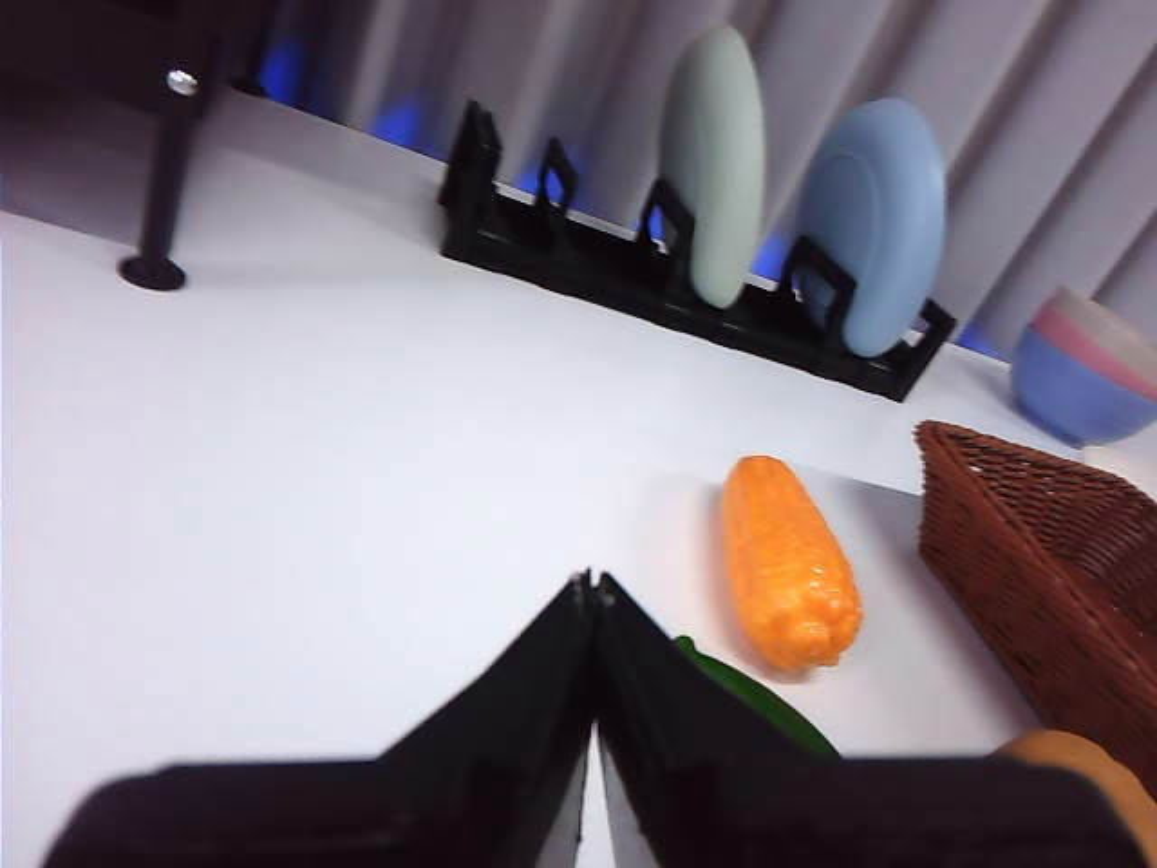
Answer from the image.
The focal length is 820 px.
1. the corn at x=789, y=565, width
(Unit: centimetres) Say it as you would aloud.
Five centimetres
2. please estimate depth for the corn at x=789, y=565
(Unit: centimetres) Say it as you would aloud.
Thirty-two centimetres
